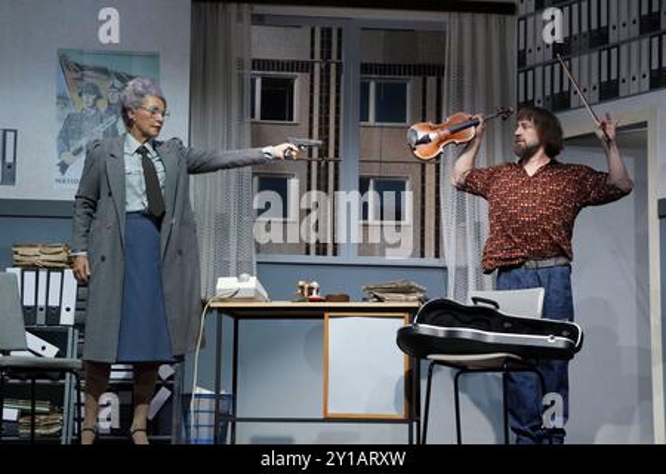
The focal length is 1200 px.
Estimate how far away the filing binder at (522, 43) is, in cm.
695.7
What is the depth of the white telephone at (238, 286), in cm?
557.0
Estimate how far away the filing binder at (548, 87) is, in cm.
682.4
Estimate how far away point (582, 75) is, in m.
6.70
